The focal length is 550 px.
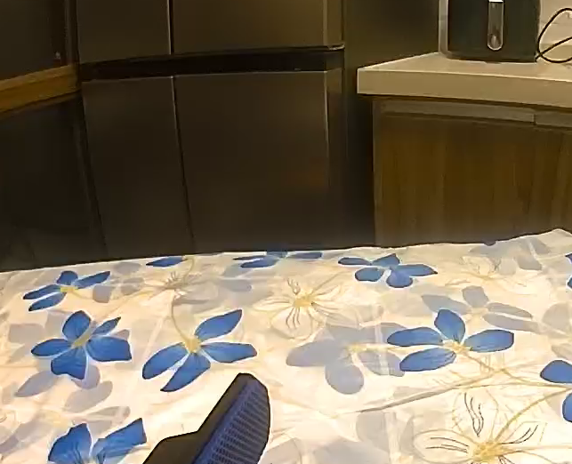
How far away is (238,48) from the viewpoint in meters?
1.004

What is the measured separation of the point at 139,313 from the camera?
515mm

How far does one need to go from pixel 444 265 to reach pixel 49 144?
1.156m

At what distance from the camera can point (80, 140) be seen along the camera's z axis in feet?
4.606

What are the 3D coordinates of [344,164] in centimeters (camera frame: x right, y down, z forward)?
(11.0, -12.9, 104.2)

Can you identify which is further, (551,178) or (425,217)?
(425,217)

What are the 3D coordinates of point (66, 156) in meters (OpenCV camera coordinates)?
(-0.611, -0.198, 1.412)

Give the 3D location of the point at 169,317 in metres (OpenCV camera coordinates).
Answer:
(-0.111, 0.077, 0.501)

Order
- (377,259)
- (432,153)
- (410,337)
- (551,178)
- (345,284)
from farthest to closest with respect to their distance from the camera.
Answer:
(432,153)
(551,178)
(377,259)
(345,284)
(410,337)

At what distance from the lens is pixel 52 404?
0.384m

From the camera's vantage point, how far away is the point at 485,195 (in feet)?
3.269

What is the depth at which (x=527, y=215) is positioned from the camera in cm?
96.5

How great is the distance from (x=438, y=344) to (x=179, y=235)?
92.2cm

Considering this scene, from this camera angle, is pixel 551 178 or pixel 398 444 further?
pixel 551 178

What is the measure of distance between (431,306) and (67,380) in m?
0.325

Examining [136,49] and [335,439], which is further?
[136,49]

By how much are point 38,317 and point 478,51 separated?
3.467 ft

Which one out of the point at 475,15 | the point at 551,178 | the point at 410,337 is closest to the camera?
the point at 410,337

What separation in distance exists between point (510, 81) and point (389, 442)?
759 millimetres

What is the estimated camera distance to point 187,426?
1.180 ft

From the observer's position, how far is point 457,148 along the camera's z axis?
0.991m

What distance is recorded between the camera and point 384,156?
107.8cm

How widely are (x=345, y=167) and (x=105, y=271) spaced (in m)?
0.559
